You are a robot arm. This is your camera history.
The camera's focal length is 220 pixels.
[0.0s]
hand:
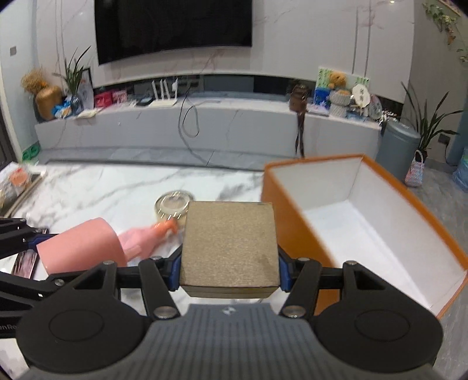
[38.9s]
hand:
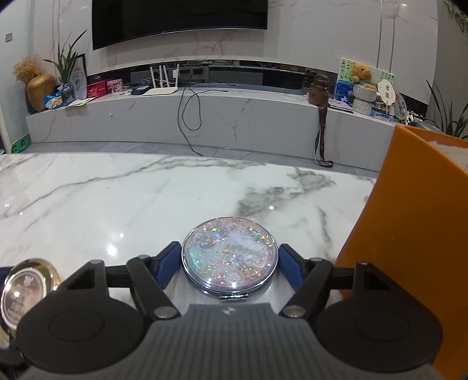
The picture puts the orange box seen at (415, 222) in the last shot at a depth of 7.2 centimeters.
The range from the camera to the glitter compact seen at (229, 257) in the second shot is 12.7 centimeters.
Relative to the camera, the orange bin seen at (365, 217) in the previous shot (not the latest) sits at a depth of 37.2 centimeters.
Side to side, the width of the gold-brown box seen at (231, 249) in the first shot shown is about 5.4 centimeters.
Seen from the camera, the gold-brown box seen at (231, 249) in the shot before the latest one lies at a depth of 12.0 centimeters.
